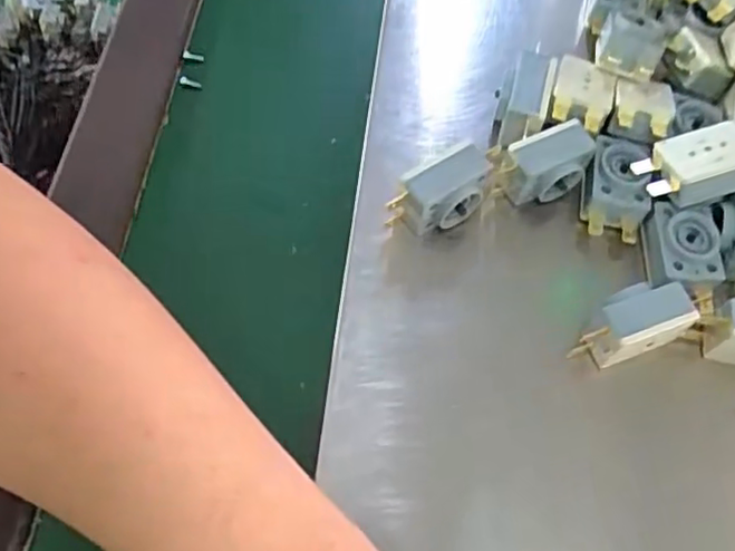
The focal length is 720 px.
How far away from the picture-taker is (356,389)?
27.8cm

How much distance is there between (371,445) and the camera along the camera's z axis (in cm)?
27.1

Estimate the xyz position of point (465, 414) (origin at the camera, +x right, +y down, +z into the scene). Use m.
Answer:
(0.039, 0.055, 0.284)

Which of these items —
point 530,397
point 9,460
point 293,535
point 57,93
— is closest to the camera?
point 293,535

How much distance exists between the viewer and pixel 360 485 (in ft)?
0.860

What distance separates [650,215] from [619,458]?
10.5cm

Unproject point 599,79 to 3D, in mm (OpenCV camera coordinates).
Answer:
(108, -91, 330)

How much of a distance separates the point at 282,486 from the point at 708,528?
16.7 cm

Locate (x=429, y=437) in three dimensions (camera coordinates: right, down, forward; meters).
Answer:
(0.024, 0.062, 0.277)

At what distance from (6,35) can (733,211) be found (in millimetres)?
862

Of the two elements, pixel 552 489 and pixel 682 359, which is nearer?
pixel 552 489

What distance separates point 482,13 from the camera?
4.556ft

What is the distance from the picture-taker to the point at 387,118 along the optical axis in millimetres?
341

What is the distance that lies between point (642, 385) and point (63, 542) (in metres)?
0.235

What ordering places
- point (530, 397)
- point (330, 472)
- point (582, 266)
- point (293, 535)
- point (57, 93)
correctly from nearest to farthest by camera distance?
point (293, 535) → point (330, 472) → point (530, 397) → point (582, 266) → point (57, 93)

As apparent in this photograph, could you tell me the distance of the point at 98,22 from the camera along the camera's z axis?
0.886 m

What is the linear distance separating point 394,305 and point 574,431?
8.9 centimetres

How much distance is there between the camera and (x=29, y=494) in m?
0.245

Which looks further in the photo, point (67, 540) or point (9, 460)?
point (67, 540)

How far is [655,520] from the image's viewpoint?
271mm

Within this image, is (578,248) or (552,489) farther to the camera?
(578,248)

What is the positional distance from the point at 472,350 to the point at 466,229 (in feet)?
0.184

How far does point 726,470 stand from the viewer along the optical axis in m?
0.280
